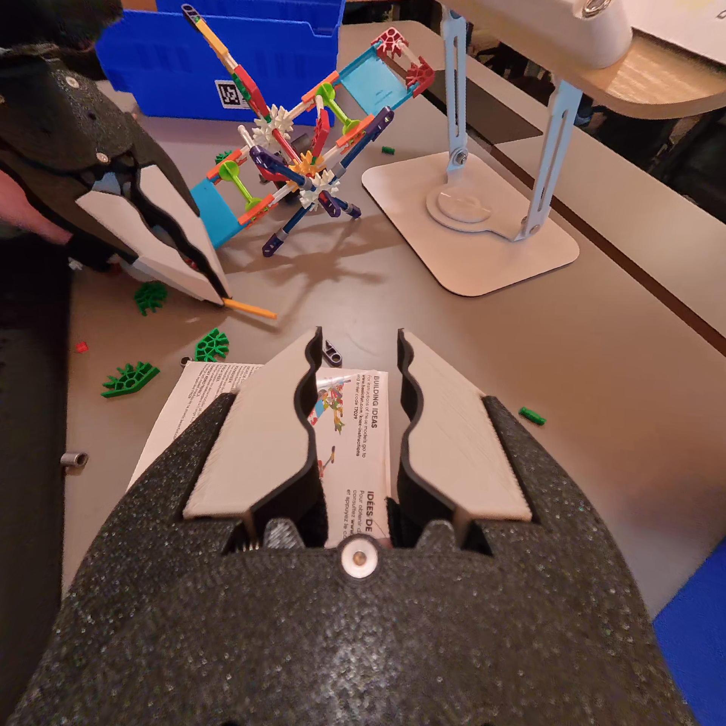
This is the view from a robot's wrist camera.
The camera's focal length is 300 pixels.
Check whether the distance from the camera to the rod at (251, 309) exceeds 11 centimeters.
[A] Yes [B] No
=> A
Check whether the distance from the camera to the small purple clip at (331, 351) exceeds 30 centimeters.
[A] No [B] Yes
=> A
Check whether the distance from the camera to point (56, 440) exceeds 50 centimeters.
[A] No [B] Yes
=> A
Check whether the distance from the camera to point (558, 375) exceeds 49 centimeters.
[A] Yes [B] No
=> B
Check whether the distance from the camera to the blue bin at (174, 64) exceeds 20 centimeters.
[A] No [B] Yes
=> B
Check whether the distance from the camera to point (444, 30) exceeds 12 centimeters.
[A] Yes [B] No
=> A
What's the range from the camera to the white instruction booklet at (353, 424)?
[A] 20.5 centimeters [B] 11.4 centimeters
=> A
Need depth of point (374, 10) from the camera.
[A] 34.8 centimeters [B] 138.2 centimeters [C] 69.3 centimeters
=> C
